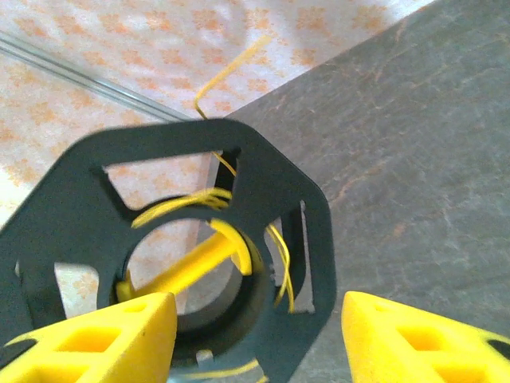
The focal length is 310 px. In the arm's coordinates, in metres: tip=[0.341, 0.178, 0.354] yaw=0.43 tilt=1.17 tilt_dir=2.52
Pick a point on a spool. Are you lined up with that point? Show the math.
Spool: pixel (271, 184)
Going straight down, the gripper lands: right of the picture
Offset right in the picture ~ -0.085 m
Offset up in the picture ~ 0.104 m
Picture right, in the arm's axes = (cos(yaw), sin(yaw)) = (cos(0.43), sin(0.43)) = (0.909, 0.417)
Picture up, in the arm's axes = (-sin(yaw), cos(yaw)) = (-0.417, 0.909)
Move = offset right * picture right + offset up * picture up = -0.085 * (0.909, 0.417) + 0.104 * (-0.417, 0.909) = (-0.121, 0.059) m
New position = tip + move = (0.341, 0.178) + (-0.121, 0.059) = (0.220, 0.237) m
Length of the move = sqrt((-0.121)**2 + 0.059**2) = 0.135 m
Lined up (within 0.02 m)? 0.135 >= 0.02, so no
